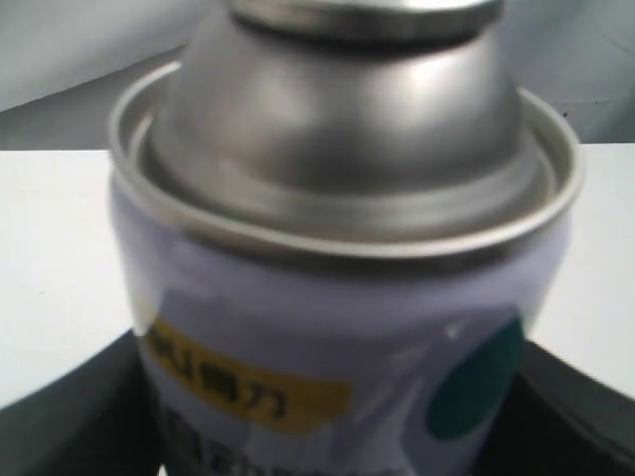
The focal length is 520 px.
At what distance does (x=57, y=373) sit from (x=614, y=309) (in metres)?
0.246

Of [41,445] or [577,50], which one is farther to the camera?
[577,50]

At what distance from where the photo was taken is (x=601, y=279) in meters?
0.274

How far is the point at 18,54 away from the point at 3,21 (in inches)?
1.24

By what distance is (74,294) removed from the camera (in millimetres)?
213

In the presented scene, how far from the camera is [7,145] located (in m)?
0.548

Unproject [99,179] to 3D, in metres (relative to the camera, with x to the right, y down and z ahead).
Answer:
(-0.117, -0.032, 0.278)

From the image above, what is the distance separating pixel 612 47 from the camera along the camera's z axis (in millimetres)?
730

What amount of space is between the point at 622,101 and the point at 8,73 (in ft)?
2.727

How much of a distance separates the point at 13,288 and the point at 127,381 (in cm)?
15.9

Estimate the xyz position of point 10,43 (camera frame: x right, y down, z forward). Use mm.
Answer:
(-286, -181, 479)

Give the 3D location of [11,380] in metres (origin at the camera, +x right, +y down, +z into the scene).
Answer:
(-0.104, 0.048, 0.179)

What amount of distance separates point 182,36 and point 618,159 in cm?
41.0

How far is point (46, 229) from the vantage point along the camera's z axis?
0.791 ft

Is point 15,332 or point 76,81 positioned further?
point 76,81

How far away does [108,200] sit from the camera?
0.244m

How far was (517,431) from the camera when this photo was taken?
8.3 centimetres

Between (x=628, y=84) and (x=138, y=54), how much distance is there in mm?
704

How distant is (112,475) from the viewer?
0.079 meters

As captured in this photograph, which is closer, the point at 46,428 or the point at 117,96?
the point at 46,428

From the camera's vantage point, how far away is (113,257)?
0.233 metres

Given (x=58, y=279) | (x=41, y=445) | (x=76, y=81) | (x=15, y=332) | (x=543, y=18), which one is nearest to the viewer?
(x=41, y=445)

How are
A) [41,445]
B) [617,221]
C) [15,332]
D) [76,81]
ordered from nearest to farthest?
[41,445]
[15,332]
[617,221]
[76,81]
